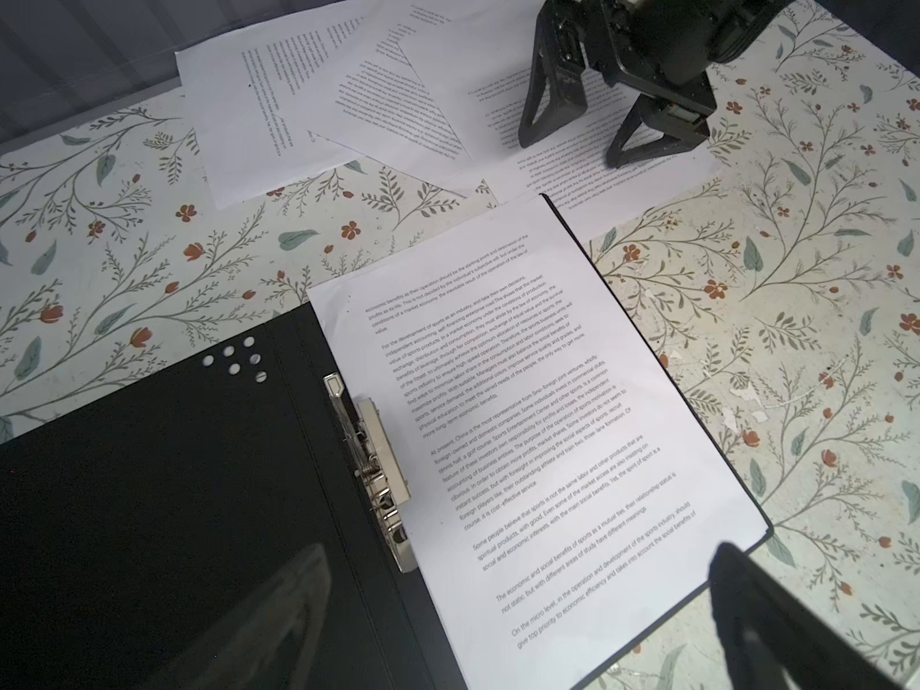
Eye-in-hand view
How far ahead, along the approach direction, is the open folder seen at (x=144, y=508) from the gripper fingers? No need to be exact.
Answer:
0.12 metres
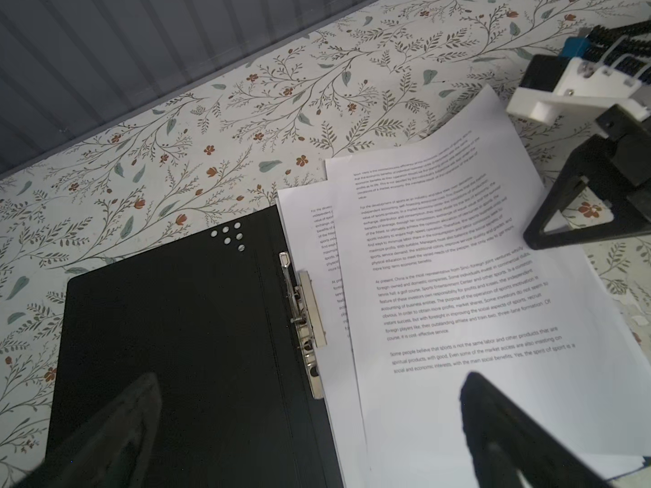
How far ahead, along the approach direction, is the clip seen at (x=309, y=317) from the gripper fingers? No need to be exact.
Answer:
0.16 metres
